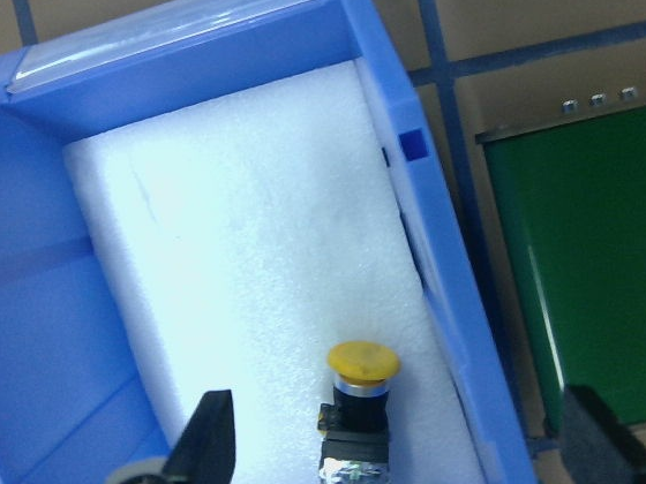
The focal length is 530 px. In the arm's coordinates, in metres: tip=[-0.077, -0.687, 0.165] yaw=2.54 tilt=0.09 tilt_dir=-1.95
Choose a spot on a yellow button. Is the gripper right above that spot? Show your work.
Yellow button: at (365, 362)
Where the gripper would land: (380, 305)
Offset right in the image: about -0.009 m
Offset up in the image: about -0.024 m
Image right, in the arm's axes = (cos(yaw), sin(yaw)) = (cos(2.54), sin(2.54)) = (-0.824, 0.566)
Image up, in the arm's axes = (-sin(yaw), cos(yaw)) = (-0.566, -0.824)
Move = offset right * image right + offset up * image up = -0.009 * (-0.824, 0.566) + (-0.024) * (-0.566, -0.824) = (0.021, 0.015) m
Goal = tip + move = (-0.077, -0.687) + (0.021, 0.015) = (-0.056, -0.672) m
Distance to move = sqrt(0.021^2 + 0.015^2) = 0.026 m
Lined up (within 0.02 m)? 0.026 >= 0.02, so no
